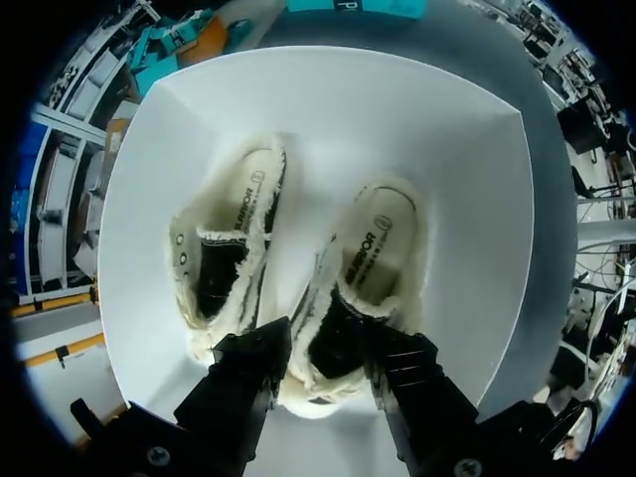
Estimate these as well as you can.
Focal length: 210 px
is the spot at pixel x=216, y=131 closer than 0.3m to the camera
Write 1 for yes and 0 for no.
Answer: 1
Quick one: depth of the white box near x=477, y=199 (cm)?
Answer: roughly 13.8cm
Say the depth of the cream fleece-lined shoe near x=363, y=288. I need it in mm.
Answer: roughly 192mm
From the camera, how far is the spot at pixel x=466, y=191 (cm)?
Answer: roughly 15.5cm
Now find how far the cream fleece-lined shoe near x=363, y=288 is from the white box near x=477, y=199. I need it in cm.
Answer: roughly 13.2cm
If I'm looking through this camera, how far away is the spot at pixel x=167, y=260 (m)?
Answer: roughly 0.134m
